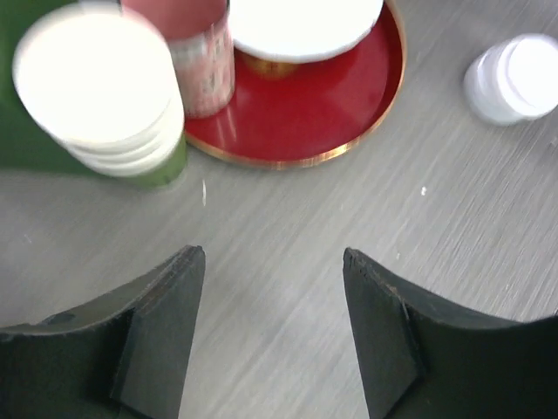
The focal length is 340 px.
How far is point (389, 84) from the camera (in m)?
0.398
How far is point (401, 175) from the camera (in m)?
0.385
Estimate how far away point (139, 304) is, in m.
0.084
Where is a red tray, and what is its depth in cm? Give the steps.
Location: (302, 118)
Opposite edges: (190, 138), (405, 64)
Span in the image = √((405 - 190)² + (138 - 64)²) = 227 px
True span ≈ 25.7 cm
Depth = focal length × true span / span in the image = 340 × 25.7 / 227 = 38.5 cm
